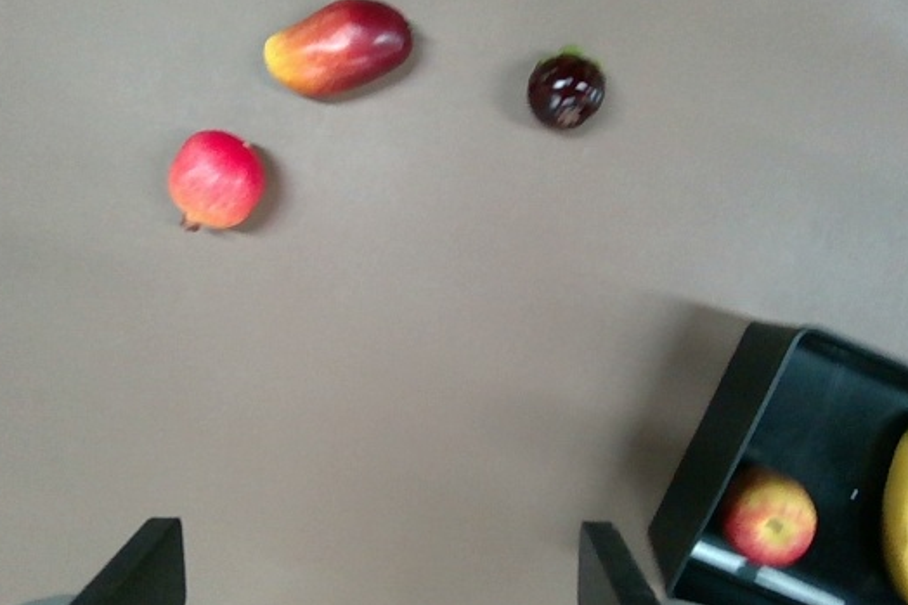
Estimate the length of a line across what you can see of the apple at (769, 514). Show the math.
Actual size ≈ 7.3 cm
Opposite edges: (750, 559), (786, 476)
Apparent size = √((786 − 750)² + (559 − 476)²) = 90 px
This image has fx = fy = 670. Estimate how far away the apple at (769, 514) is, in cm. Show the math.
Depth = focal length × actual size / apparent size = 670 × 7.3 / 90 = 54.3 cm
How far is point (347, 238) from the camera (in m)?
0.598
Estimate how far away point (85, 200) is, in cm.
61.3
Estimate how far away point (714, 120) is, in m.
0.561
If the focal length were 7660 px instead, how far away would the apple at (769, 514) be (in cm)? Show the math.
Depth = focal length × actual size / apparent size = 7660 × 7.3 / 90 = 621.3 cm
